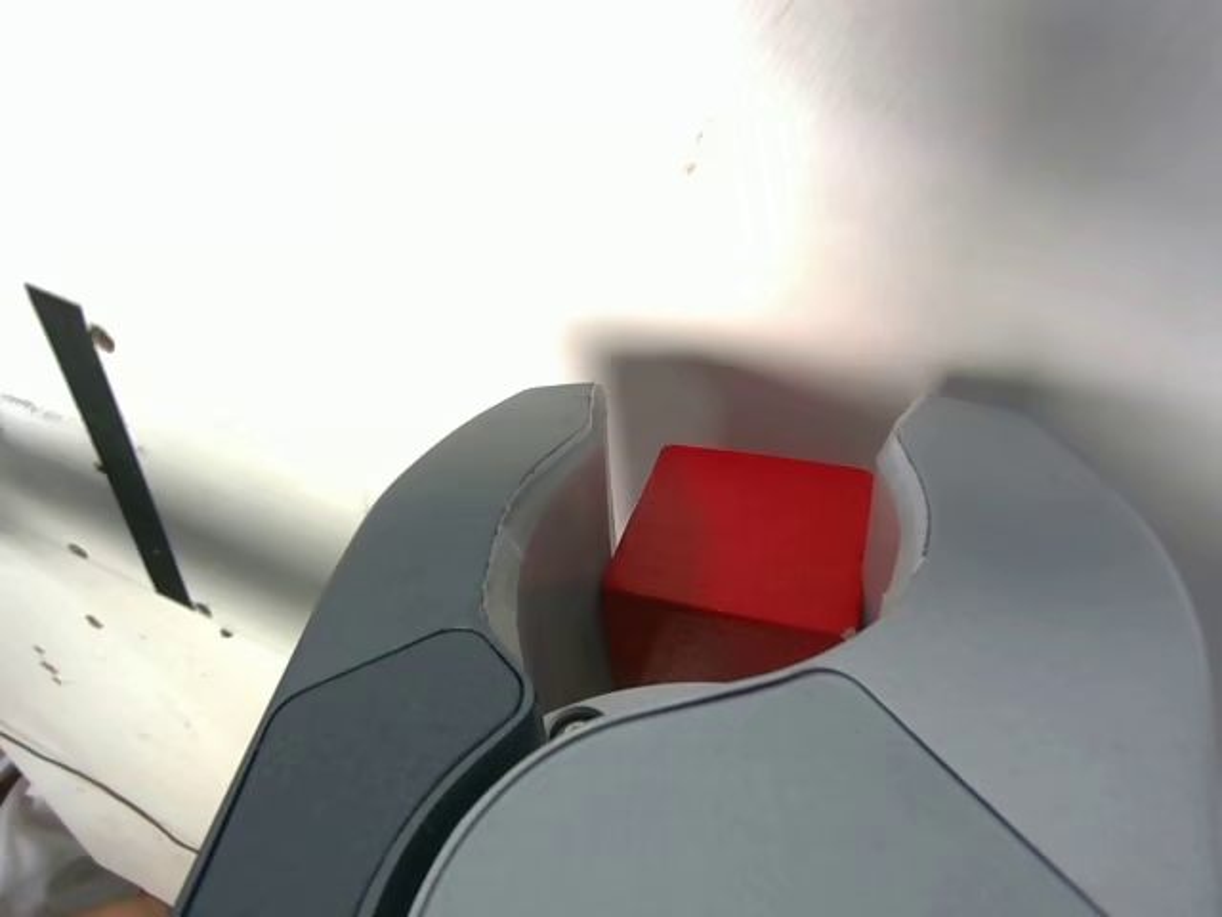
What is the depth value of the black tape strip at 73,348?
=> ~22.5 cm
